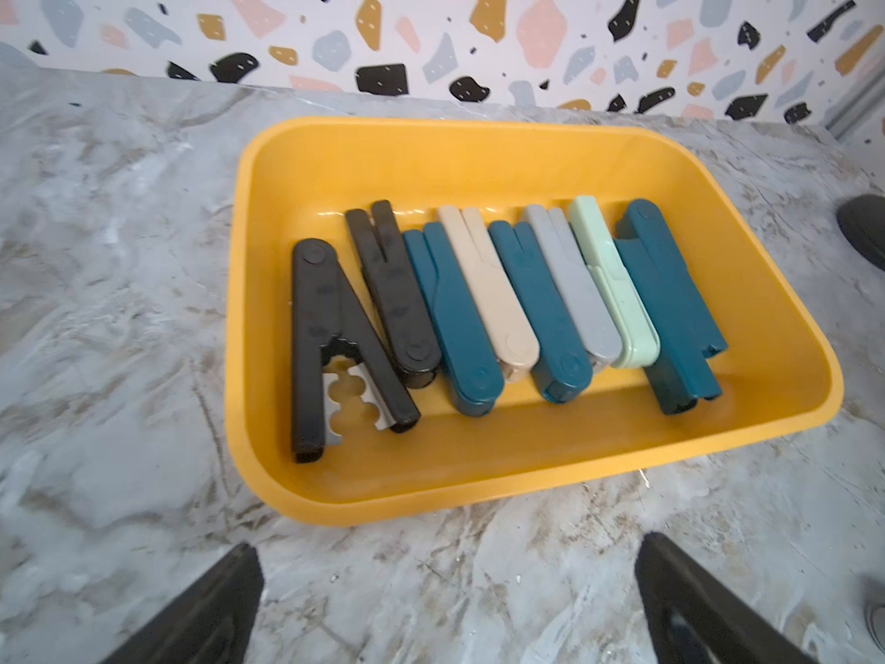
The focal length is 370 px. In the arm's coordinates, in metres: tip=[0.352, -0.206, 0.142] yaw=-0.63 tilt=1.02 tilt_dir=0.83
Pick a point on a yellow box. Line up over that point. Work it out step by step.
Yellow box: at (320, 168)
Going straight down, the gripper lands at: (400, 574)
Offset right in the image ≈ -0.075 m
Offset up in the image ≈ 0.234 m
Image right, in the arm's axes = (cos(yaw), sin(yaw)) = (cos(-0.63), sin(-0.63)) = (0.808, -0.589)
Image up, in the arm's axes = (-sin(yaw), cos(yaw)) = (0.589, 0.808)
Move = offset right × image right + offset up × image up = -0.075 × (0.808, -0.589) + 0.234 × (0.589, 0.808) = (0.077, 0.233) m
New position = tip + move = (0.352, -0.206) + (0.077, 0.233) = (0.429, 0.027) m
Length of the move = √(0.077² + 0.233²) = 0.245 m
Lined up before the move (within 0.02 m)? 0.245 ≥ 0.02, so no
